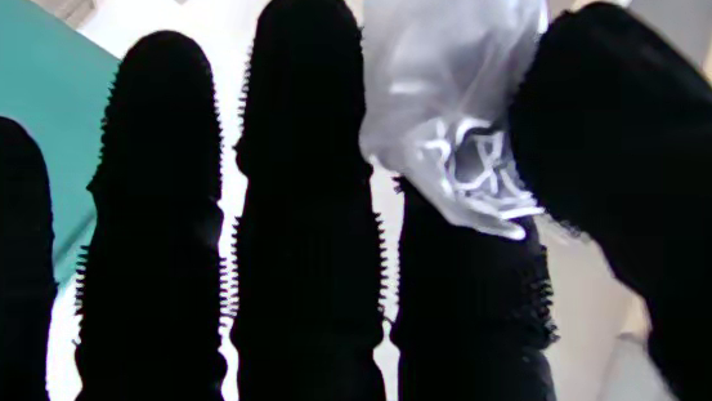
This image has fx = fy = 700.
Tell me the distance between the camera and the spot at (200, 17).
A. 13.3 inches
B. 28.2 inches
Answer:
B
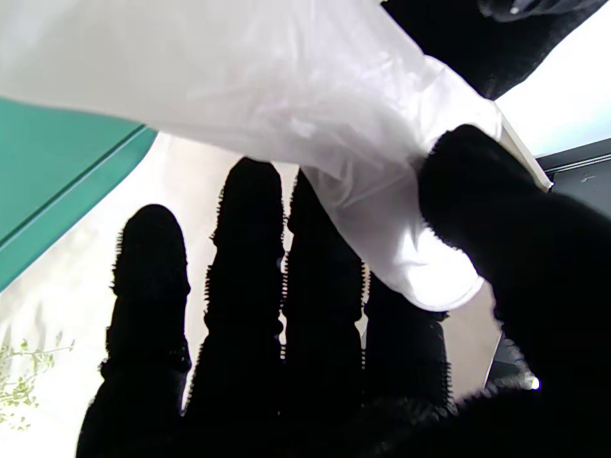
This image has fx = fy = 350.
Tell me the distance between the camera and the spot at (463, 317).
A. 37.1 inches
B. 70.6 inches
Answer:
A
